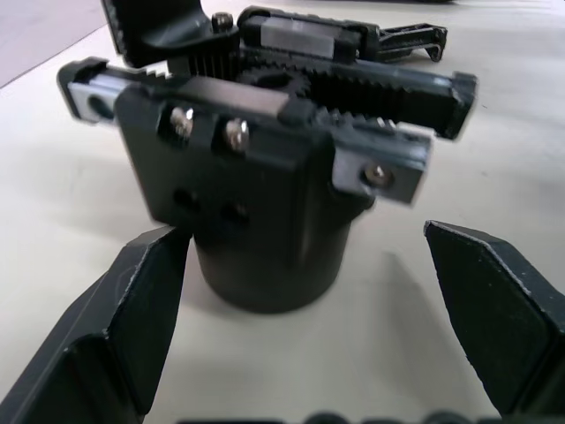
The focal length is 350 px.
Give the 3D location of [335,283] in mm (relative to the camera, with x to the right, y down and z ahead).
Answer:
(16, 22, 104)

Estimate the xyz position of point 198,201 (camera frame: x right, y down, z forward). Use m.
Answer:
(-0.017, -0.002, 0.071)

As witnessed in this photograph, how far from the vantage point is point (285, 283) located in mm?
86

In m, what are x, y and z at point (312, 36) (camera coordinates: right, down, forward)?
(0.007, -0.039, 0.078)

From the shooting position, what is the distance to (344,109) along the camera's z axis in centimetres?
7.9

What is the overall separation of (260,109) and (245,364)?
0.062 metres

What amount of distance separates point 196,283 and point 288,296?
1.21 inches

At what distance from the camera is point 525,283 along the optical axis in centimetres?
6.3

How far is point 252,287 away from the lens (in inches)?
3.54

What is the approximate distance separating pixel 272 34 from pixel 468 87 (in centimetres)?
4.6

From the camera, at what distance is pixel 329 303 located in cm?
10.0

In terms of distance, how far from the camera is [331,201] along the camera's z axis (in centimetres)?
7.2

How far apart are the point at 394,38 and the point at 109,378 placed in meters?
0.223

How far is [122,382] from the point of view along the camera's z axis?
0.060 meters

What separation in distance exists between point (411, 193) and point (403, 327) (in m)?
0.047

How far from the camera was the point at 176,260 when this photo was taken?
0.267 ft

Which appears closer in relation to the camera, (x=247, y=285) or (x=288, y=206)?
(x=288, y=206)

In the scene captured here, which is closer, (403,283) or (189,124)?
(189,124)

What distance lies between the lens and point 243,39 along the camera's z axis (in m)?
0.083

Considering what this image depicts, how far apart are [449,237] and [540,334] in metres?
0.031

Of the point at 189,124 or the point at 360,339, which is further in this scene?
the point at 360,339
